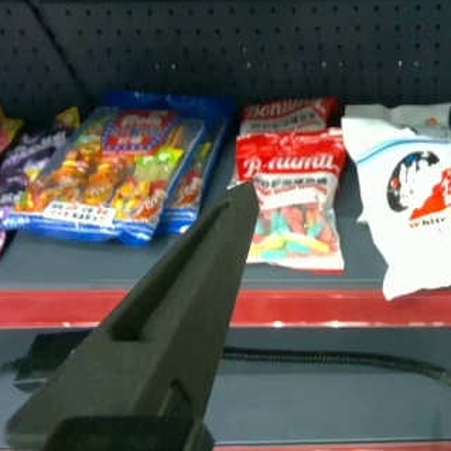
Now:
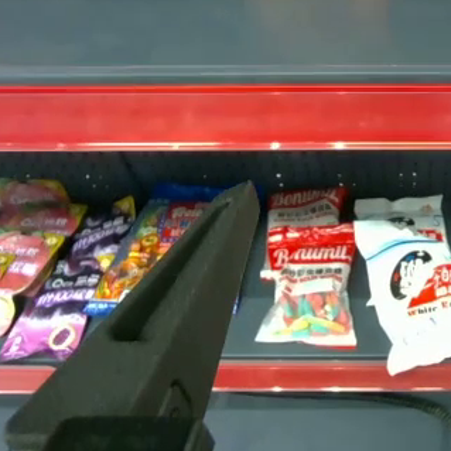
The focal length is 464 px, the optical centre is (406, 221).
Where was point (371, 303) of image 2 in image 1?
[363, 218]
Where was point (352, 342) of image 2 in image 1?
[339, 266]
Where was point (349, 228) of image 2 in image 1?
[337, 131]
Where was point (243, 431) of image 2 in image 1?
[216, 399]
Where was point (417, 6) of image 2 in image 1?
out of view
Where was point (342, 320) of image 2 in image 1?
[327, 238]
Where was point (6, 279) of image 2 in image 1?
out of view
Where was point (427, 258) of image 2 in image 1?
[433, 159]
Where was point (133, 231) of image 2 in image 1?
[72, 139]
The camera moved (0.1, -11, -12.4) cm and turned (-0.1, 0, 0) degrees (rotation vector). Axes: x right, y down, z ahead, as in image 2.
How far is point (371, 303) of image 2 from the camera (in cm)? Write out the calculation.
In image 1: (363, 218)
Lens distortion: small
Without the rotation = (363, 218) rotated by (0.1, 0, 0) degrees = (363, 217)
Shift in y = 217 − 303 = -86 px
Pixels from centre = 217 − 221 = -4 px
Depth = (focal length × move down − pixels from centre × move ahead) / shift = (464 × (-11) − (-4) × (-12.4)) / (-86) = (-5104 − 49.6) / (-86) = -5153.6 / (-86) = 59.9 cm
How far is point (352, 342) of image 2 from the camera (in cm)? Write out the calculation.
In image 1: (339, 266)
Lens distortion: small
Without the rotation = (339, 266) rotated by (0.1, 0, 0) degrees = (339, 265)
Shift in y = 265 − 342 = -77 px
Pixels from centre = 265 − 221 = 44 px
Depth = (focal length × move down − pixels from centre × move ahead) / shift = (464 × (-11) − 44 × (-12.4)) / (-77) = (-5104 − (-545.6)) / (-77) = -4558.4 / (-77) = 59.2 cm
